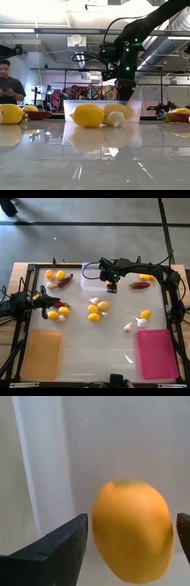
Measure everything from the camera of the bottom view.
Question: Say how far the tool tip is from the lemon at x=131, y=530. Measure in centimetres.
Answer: That's about 1.1cm.

